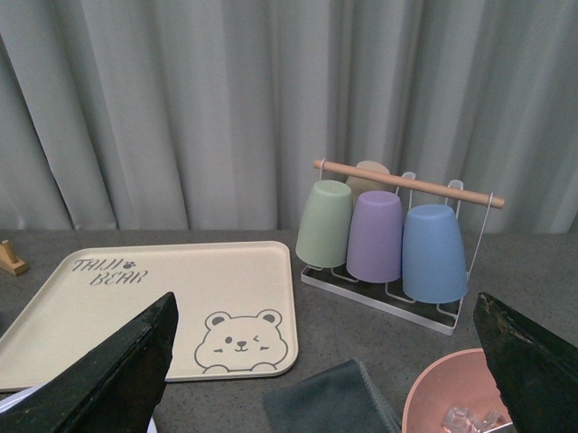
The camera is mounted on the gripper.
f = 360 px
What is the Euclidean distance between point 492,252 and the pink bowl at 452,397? Roughly 37.6 cm
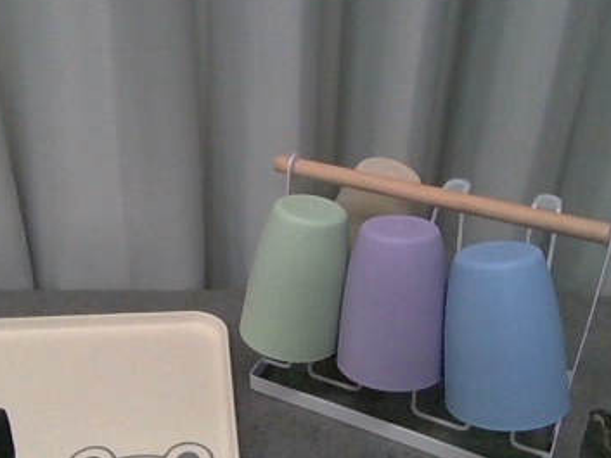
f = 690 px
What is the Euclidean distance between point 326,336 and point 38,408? Roughly 23.4 cm
